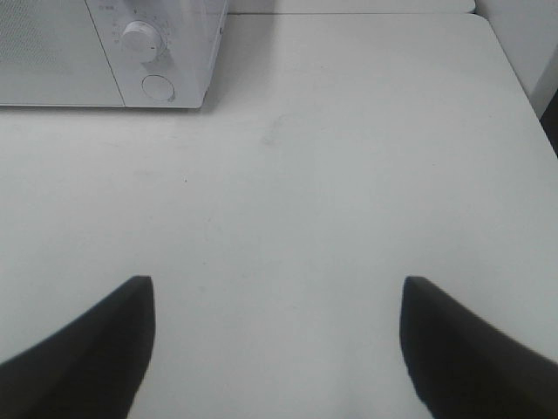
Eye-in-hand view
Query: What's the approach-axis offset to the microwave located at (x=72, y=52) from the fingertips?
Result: Roughly 0.394 m.
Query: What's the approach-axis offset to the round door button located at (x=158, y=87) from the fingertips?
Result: Roughly 0.407 m.
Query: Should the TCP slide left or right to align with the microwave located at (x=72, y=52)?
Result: Left.
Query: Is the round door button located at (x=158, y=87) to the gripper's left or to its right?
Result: Left.
